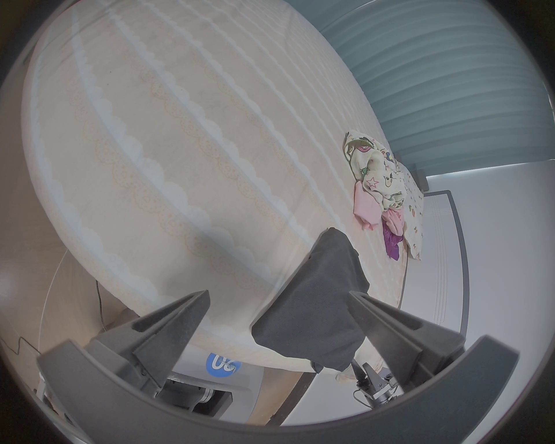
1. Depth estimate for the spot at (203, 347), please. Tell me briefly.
It's roughly 11.5cm from the lens.
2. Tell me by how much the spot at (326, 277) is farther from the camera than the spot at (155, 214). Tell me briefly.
9.3cm more distance.
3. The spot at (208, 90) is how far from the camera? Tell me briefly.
Roughly 13.1cm from the viewpoint.
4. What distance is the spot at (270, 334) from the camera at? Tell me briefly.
Estimated at 14.4cm.
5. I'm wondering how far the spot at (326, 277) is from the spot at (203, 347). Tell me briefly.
roughly 17.0cm
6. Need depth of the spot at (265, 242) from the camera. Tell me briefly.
Around 16.7cm.
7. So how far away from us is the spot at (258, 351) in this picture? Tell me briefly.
I'd say 15.0cm.
